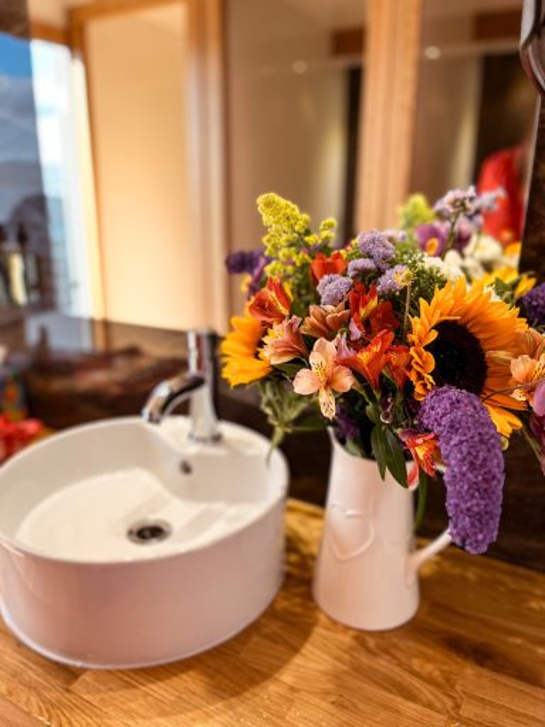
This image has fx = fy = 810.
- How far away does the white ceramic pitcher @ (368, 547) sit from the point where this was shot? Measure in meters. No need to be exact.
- ~0.97 metres
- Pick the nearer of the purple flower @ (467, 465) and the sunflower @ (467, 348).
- The purple flower
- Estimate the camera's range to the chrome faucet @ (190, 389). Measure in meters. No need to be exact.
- ~1.12 metres
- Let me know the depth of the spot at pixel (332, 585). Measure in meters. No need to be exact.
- ~1.01 metres
